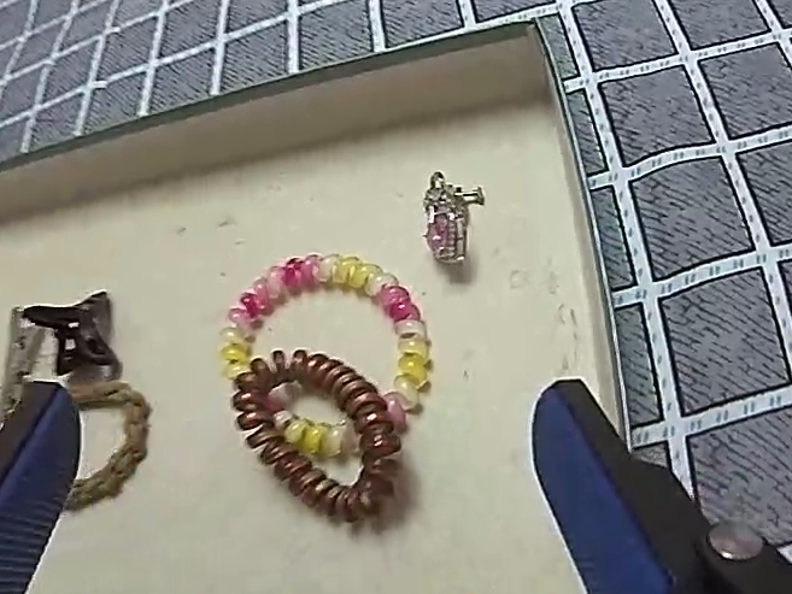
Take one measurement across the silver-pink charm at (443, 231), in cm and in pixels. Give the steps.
Real span ≈ 2.4 cm
Opposite edges: (435, 258), (458, 187)
Apparent span = √((458 - 435)² + (258 - 187)²) = 75 px
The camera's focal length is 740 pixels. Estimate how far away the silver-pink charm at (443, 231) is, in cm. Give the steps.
Depth = focal length · real span / apparent span = 740 · 2.4 / 75 = 23.7 cm
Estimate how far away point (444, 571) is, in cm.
18.1
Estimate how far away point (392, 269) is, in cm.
24.2
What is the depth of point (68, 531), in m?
0.23
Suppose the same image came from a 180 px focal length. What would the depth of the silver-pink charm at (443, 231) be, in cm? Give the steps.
Depth = focal length · real span / apparent span = 180 · 2.4 / 75 = 5.8 cm
